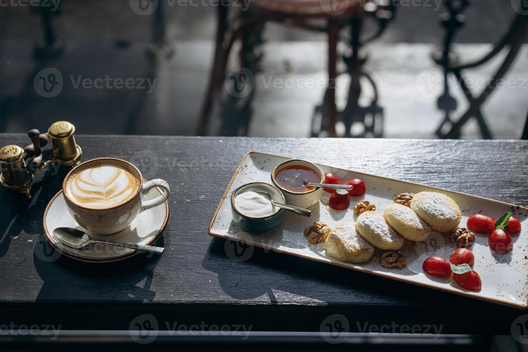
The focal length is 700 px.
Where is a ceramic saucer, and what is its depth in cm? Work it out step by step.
Position in the image: (102, 251)
Edges: (44, 233), (163, 228)
Apparent size = sqrt((163 - 44)^2 + (233 - 228)^2) = 119 px
Actual size: about 14.2 cm
Distance from the camera = focal length * actual size / apparent size = 700 * 14.2 / 119 = 83.5 cm
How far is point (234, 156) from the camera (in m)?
0.99
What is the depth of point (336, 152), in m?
0.99
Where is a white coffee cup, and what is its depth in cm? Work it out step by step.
Position in the image: (98, 189)
Edges: (64, 195), (169, 191)
Apparent size = sqrt((169 - 64)^2 + (195 - 191)^2) = 105 px
Actual size: about 12.2 cm
Distance from the camera = focal length * actual size / apparent size = 700 * 12.2 / 105 = 81.3 cm
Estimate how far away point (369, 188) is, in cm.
91.0
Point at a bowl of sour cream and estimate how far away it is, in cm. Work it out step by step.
Position in the image: (256, 207)
Edges: (231, 197), (282, 217)
Apparent size = sqrt((282 - 231)^2 + (217 - 197)^2) = 55 px
Actual size: about 6.5 cm
Distance from the camera = focal length * actual size / apparent size = 700 * 6.5 / 55 = 82.7 cm
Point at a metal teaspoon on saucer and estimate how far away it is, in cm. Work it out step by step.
Position in the image: (85, 240)
Edges: (53, 234), (162, 250)
Apparent size = sqrt((162 - 53)^2 + (250 - 234)^2) = 110 px
Actual size: about 12.8 cm
Distance from the camera = focal length * actual size / apparent size = 700 * 12.8 / 110 = 81.5 cm
